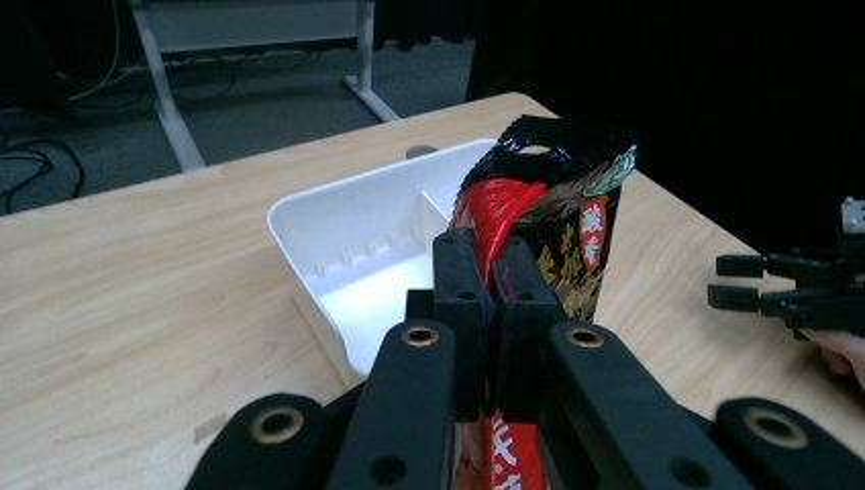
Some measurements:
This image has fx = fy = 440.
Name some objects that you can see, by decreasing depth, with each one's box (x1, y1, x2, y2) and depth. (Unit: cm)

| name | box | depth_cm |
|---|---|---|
| black cable | [0, 129, 86, 214] | 134.5 |
| white plastic tray | [267, 139, 496, 384] | 39.2 |

